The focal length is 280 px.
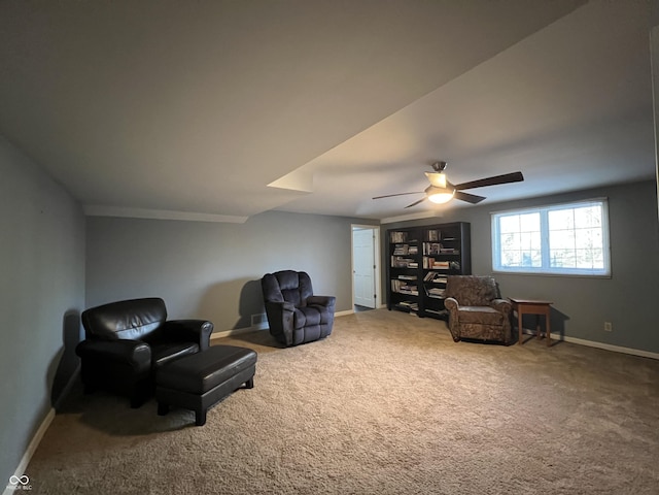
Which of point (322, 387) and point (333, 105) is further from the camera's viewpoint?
point (322, 387)

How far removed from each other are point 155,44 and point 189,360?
7.67 ft

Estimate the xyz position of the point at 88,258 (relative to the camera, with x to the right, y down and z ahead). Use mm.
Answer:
(-3118, 140, 3650)

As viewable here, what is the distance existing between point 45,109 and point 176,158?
2.38 feet

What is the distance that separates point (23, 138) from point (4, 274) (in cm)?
78

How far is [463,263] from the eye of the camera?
5.23m

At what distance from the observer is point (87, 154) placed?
1876 mm

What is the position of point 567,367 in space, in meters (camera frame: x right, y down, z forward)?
(2.69, 1.35, 3.19)

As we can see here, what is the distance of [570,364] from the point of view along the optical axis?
3271 mm

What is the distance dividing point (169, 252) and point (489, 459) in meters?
4.38

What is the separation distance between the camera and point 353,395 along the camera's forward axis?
264 centimetres

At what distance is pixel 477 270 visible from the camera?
5.23 metres

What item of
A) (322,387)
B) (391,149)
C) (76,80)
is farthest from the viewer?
(322,387)

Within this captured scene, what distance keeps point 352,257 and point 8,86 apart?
5.58 metres

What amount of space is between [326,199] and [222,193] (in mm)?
1737

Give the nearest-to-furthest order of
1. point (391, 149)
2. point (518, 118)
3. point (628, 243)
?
1. point (518, 118)
2. point (391, 149)
3. point (628, 243)

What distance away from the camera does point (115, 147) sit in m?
1.76

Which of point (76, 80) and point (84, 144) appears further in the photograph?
point (84, 144)

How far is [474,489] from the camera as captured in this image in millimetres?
1571

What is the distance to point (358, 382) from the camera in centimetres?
292

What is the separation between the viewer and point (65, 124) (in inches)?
56.6

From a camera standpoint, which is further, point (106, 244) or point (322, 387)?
point (106, 244)

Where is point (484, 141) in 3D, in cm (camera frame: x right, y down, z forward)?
(123, -84, 224)
